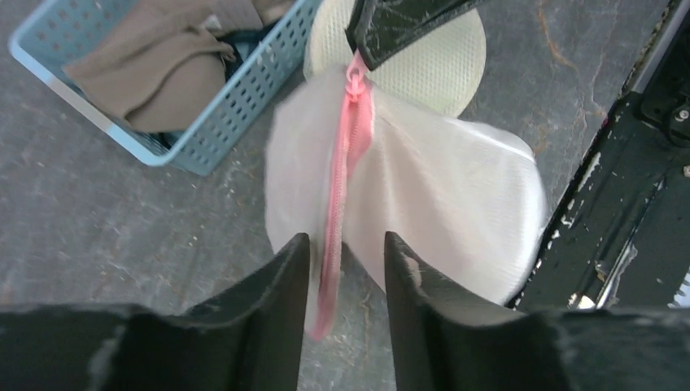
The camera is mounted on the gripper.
Robot, how far forward along the gripper's axis is the pink zipper at <355, 130> from your fingertips? A rough figure will do. -> Something like 0.04 m.
